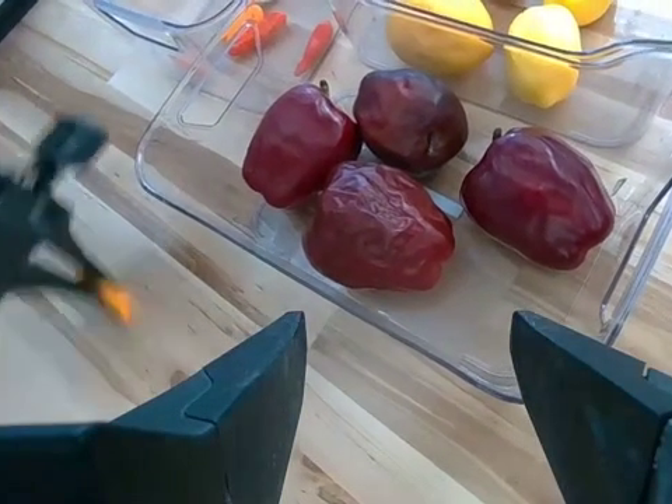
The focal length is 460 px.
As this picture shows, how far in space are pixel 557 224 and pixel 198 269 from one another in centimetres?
25.7

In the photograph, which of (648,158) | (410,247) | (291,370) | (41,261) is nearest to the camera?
(291,370)

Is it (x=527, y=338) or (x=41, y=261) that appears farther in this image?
(x=41, y=261)

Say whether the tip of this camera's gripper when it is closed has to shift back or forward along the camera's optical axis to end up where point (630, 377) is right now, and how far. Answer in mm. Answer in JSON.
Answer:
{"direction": "back", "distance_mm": 40}

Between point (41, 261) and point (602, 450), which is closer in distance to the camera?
point (602, 450)

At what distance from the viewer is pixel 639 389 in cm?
6.4

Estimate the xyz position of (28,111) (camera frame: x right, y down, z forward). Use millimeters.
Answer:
(-303, -139, 476)

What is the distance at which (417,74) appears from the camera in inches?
10.66

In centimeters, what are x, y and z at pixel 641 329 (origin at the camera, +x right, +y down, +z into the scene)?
(18.0, 4.6, 25.1)

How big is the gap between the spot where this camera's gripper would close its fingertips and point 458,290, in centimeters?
19.4

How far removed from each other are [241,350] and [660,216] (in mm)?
289

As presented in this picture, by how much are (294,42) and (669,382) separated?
40.0cm

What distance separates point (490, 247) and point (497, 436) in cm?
11.7

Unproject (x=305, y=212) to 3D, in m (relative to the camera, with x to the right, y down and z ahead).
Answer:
(-0.021, -0.030, 0.342)

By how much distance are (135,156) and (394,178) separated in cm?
25.9

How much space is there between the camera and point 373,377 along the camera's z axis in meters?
0.29

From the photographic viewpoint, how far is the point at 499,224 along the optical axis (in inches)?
9.70

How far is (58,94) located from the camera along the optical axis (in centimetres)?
47.2

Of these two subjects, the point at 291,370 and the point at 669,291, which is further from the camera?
the point at 669,291

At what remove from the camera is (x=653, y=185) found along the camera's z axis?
0.897 feet

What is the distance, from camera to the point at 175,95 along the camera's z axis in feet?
1.39

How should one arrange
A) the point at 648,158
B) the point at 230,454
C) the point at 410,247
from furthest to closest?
the point at 648,158 → the point at 410,247 → the point at 230,454

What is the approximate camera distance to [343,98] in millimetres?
366

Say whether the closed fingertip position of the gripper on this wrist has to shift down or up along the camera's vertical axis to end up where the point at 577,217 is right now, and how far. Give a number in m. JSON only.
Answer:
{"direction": "up", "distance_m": 0.037}

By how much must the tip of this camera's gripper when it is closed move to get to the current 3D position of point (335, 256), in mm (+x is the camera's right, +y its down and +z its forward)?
(-20, -16, 155)

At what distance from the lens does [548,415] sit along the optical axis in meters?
0.09

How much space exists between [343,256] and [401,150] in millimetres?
75
